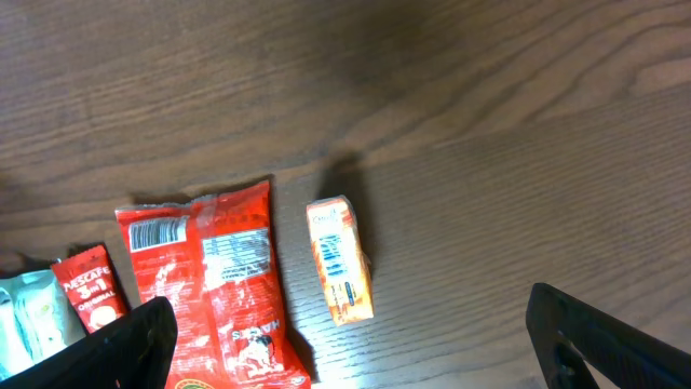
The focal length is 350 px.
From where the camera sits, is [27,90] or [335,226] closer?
[335,226]

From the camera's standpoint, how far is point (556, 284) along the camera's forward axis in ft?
0.84

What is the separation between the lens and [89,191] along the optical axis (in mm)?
266

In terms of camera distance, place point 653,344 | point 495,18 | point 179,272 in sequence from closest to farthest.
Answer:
point 653,344 < point 179,272 < point 495,18

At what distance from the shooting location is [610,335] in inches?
2.62

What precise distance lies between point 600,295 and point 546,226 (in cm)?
6.4

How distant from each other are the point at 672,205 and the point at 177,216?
0.35 m

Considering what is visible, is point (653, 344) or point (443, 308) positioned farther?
point (443, 308)

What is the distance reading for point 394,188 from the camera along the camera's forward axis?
25.9cm

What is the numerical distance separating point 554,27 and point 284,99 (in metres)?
0.20

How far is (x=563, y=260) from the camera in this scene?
0.26 metres

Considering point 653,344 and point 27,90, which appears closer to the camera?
point 653,344

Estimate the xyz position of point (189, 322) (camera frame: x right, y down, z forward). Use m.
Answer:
(-0.104, 0.088, 0.237)

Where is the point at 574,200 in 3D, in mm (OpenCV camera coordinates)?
(170, 5, 254)

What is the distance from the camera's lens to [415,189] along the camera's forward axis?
0.26 metres

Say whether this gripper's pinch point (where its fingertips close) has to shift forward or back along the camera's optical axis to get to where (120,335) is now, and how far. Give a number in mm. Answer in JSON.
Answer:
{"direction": "back", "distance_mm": 21}

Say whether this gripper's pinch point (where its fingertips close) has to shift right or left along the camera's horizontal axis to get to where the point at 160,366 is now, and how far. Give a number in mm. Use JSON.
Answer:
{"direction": "left", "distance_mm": 46}

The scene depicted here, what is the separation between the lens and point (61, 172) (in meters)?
0.27

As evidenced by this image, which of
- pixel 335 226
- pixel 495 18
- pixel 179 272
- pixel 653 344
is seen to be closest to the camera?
pixel 653 344

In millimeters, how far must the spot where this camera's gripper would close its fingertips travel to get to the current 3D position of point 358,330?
179

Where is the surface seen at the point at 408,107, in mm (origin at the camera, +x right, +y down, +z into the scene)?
(49, -63, 258)

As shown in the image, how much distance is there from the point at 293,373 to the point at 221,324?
6.1cm

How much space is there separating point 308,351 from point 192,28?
258 mm

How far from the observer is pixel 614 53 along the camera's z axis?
0.25 meters

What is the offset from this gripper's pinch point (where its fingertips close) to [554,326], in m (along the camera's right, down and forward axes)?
(0.051, -0.003, -0.011)

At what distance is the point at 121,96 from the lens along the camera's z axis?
0.26 meters

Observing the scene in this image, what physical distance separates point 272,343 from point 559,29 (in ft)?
1.00
